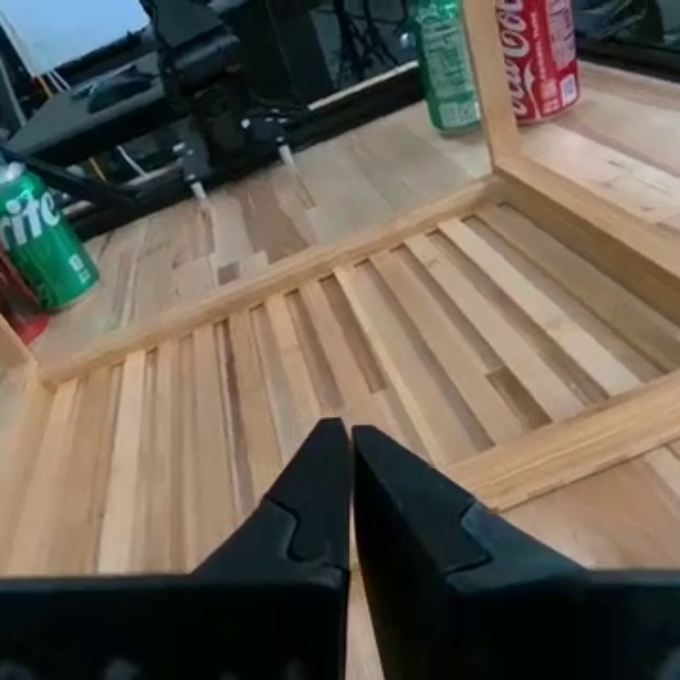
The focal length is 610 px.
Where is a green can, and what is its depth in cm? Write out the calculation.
Position in the image: (14, 199)
Opposite edges: (9, 255), (63, 217)
Apparent span = sqrt((63 - 9)**2 + (255 - 217)**2) = 66 px
Actual span ~ 5.6 cm
Depth = focal length * actual span / apparent span = 610 * 5.6 / 66 = 51.8 cm
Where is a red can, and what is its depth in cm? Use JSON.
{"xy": [550, 63], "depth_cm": 48.9}
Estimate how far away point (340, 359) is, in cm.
35.7
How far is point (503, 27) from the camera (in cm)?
48.2
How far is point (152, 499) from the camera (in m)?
0.317
